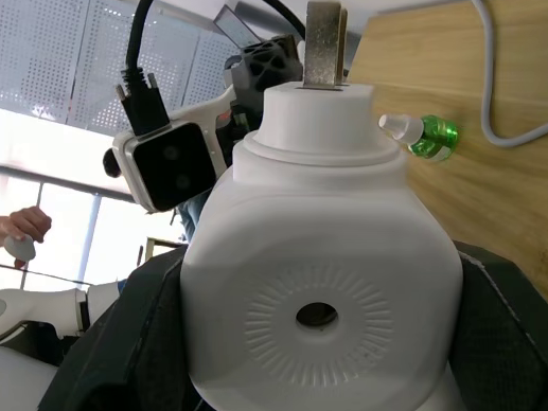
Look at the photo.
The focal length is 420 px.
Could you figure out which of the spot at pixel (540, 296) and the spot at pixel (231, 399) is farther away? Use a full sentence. Comparing the spot at pixel (540, 296) with the spot at pixel (231, 399), the object at greater depth is the spot at pixel (231, 399).
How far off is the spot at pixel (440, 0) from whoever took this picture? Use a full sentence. In camera coordinates, the spot at pixel (440, 0) has a depth of 18.9 in.
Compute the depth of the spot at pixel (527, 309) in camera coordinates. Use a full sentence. From the look of it, the spot at pixel (527, 309) is 2.6 in from the camera.
